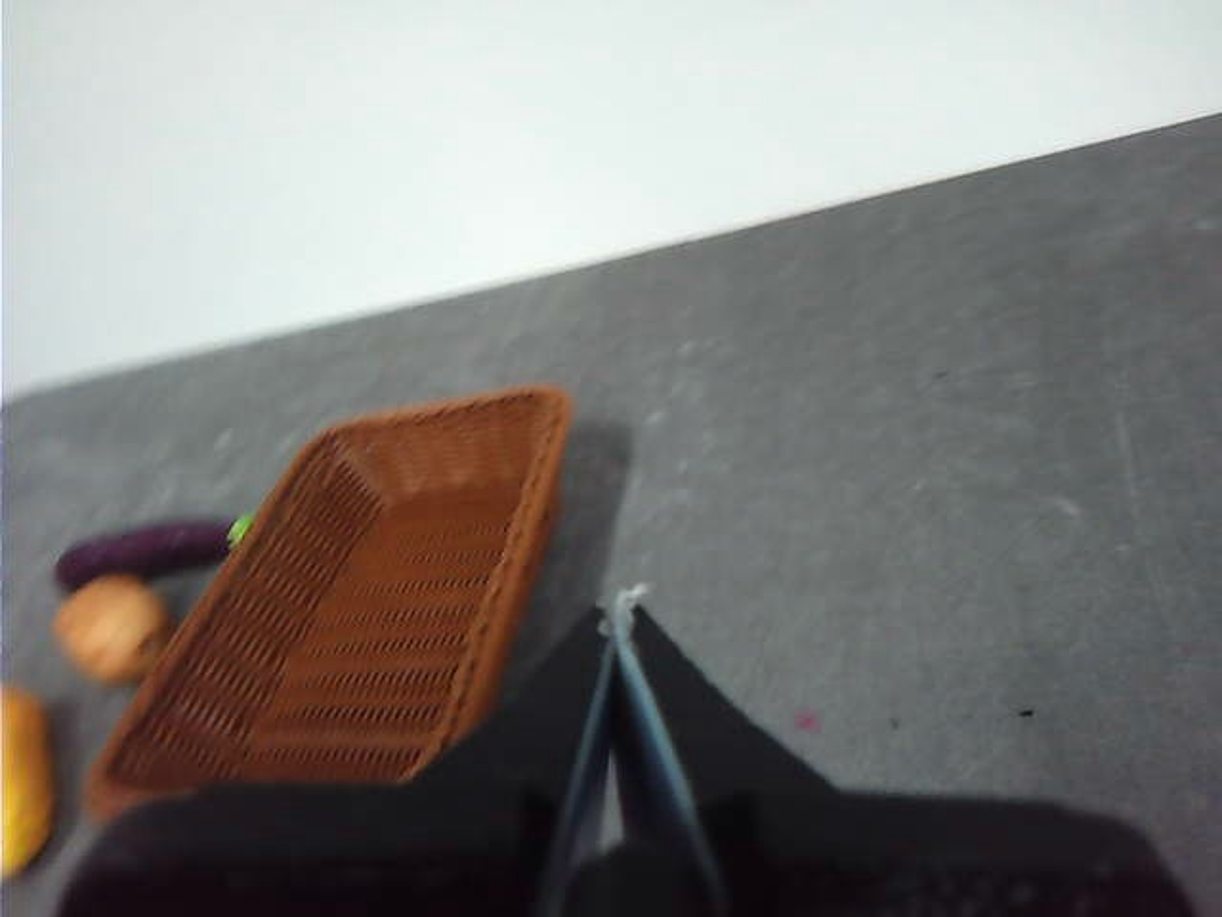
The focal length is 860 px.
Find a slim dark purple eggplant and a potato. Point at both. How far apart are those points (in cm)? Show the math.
Slim dark purple eggplant: at (146, 553), depth ≈ 60.1 cm
Potato: at (111, 625), depth ≈ 50.7 cm
Offset in the image plane ≈ 4.5 cm
Depth offset = 60.1 − 50.7 = 9.4 cm
Total distance = √(offset in the image plane² + depth offset²) = √(4.5² + 9.4²) = 10.4 cm
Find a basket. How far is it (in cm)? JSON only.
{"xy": [340, 650], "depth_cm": 49.2}
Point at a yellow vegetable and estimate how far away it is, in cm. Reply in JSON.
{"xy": [27, 744], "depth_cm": 48.2}
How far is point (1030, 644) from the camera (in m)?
0.376
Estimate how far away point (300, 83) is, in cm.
74.2
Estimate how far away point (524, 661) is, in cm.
45.2
